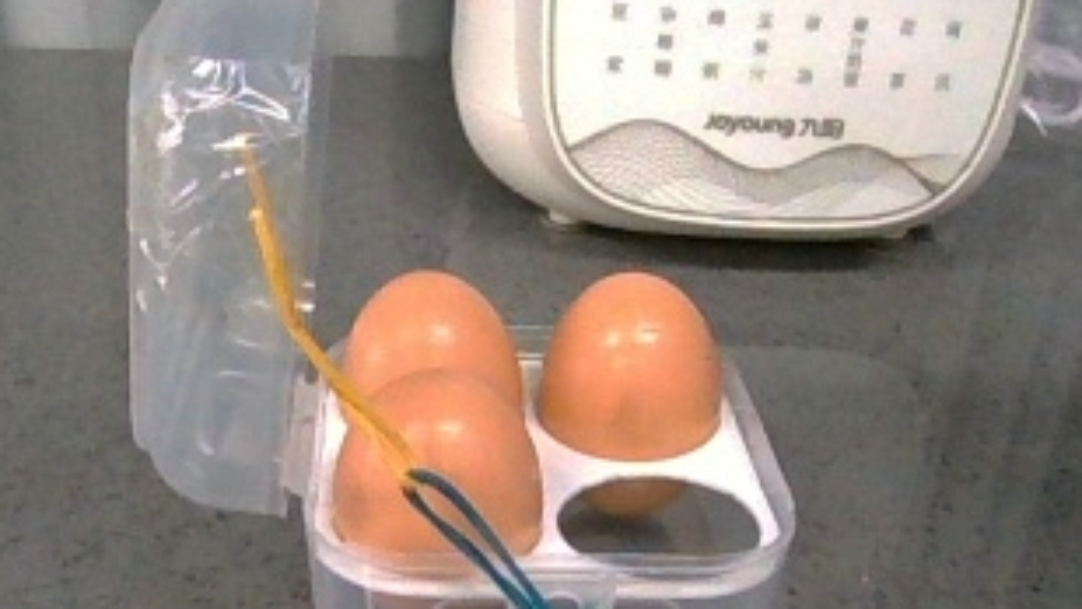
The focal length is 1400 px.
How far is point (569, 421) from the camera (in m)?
0.319
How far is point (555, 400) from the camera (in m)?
0.323
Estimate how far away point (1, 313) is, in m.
0.442
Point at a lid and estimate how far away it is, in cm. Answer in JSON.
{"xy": [229, 64], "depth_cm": 22.2}
